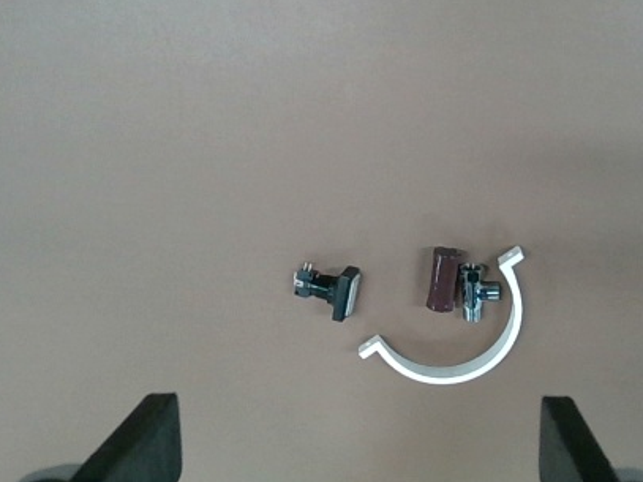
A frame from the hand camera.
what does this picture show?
it shows a handful of small hardware-like parts on a plain brownish-grey surface, with the dark fingers of a gripper at the bottom edge.

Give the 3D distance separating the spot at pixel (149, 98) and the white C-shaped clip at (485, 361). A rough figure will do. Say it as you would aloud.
Forty-four centimetres.

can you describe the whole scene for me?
a few small parts sit close together on a plain brownish-grey surface, including a curved white piece, a dark reddish-brown cylinder, a shiny metal fitting and a small black part with metal bits. two dark gripper fingers poke in from the bottom corners. the rest of the surface is empty.

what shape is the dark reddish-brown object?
it's a short cylinder.

